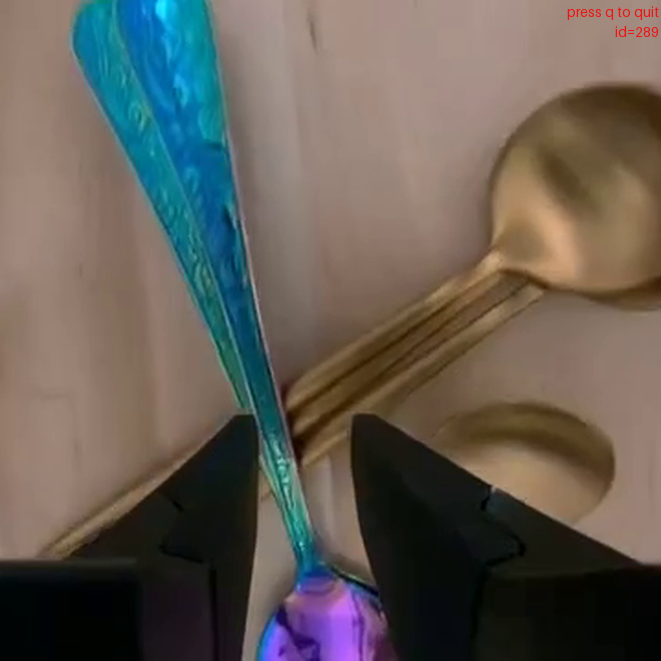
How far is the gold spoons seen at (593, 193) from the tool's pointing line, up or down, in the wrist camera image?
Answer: Up: 0.041 m.
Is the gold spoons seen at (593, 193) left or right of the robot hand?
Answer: Right.
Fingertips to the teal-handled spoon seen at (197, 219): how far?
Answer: 0.049 m.
